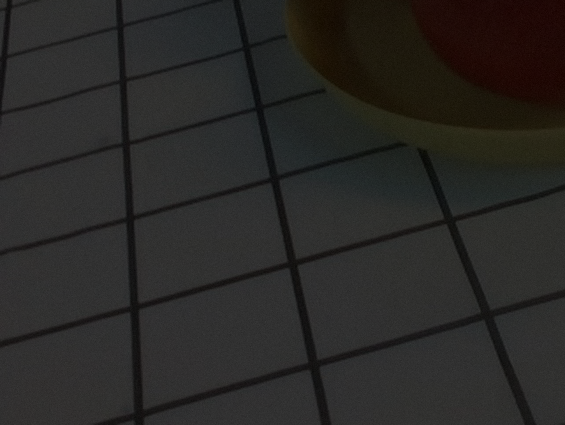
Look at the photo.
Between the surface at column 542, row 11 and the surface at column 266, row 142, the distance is 10.7cm.
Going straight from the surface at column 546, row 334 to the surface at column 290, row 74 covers 15.0cm.
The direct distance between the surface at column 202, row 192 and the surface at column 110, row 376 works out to 7.3cm.
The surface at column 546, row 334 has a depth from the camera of 27.3cm.
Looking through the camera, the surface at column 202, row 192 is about 34.6cm away.
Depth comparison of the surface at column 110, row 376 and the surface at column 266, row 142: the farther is the surface at column 266, row 142.
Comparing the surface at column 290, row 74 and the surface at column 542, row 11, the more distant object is the surface at column 290, row 74.
